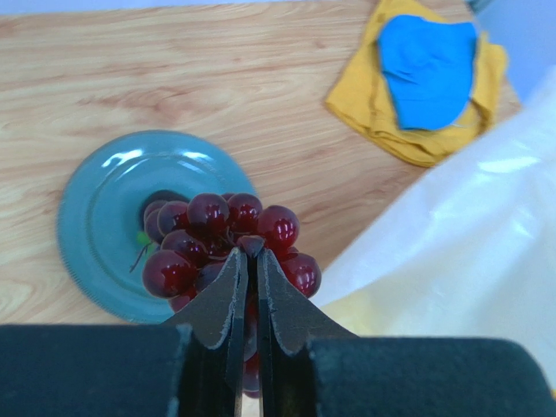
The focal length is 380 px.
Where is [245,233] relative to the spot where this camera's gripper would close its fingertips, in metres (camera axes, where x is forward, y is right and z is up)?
(0.018, -0.005, 0.009)

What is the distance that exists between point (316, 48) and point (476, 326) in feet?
1.513

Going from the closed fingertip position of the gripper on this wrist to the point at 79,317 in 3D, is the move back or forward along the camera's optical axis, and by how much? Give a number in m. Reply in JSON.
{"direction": "forward", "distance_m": 0.213}

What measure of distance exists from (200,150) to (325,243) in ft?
0.649

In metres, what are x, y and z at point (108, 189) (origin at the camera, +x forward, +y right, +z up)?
(0.401, -0.187, 0.021)

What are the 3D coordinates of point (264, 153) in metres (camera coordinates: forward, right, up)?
(0.502, -0.019, 0.073)

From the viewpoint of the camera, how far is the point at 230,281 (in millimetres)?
105

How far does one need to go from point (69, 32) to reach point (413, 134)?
50.3 centimetres

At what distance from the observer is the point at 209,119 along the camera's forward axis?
0.486 meters

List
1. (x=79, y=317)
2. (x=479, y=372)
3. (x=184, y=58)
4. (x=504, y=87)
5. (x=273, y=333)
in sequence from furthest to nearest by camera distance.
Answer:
(x=504, y=87)
(x=184, y=58)
(x=79, y=317)
(x=273, y=333)
(x=479, y=372)

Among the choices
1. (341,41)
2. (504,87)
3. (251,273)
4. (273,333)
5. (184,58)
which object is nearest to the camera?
(273,333)

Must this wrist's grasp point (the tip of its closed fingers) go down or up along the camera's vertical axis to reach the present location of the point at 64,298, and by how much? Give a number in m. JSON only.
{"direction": "down", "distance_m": 0.070}

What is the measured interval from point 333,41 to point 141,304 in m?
0.497

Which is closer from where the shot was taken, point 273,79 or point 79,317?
point 79,317

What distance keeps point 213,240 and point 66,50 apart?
0.415 meters

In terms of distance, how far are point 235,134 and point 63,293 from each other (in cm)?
27.6

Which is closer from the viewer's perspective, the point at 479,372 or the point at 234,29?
the point at 479,372

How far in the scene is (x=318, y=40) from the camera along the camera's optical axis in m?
0.604

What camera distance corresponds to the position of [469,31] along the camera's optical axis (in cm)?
69.7

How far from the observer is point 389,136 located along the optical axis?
57.8cm

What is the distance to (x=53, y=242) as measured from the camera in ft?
1.224

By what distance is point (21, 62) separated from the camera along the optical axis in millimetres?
417

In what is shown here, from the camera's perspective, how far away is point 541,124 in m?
0.317

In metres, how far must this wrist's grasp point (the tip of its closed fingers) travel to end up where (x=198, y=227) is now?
0.032

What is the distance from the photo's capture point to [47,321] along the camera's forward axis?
350 mm

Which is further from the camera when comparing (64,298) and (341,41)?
(341,41)

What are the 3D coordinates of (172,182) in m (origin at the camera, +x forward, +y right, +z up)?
(0.433, -0.123, 0.031)
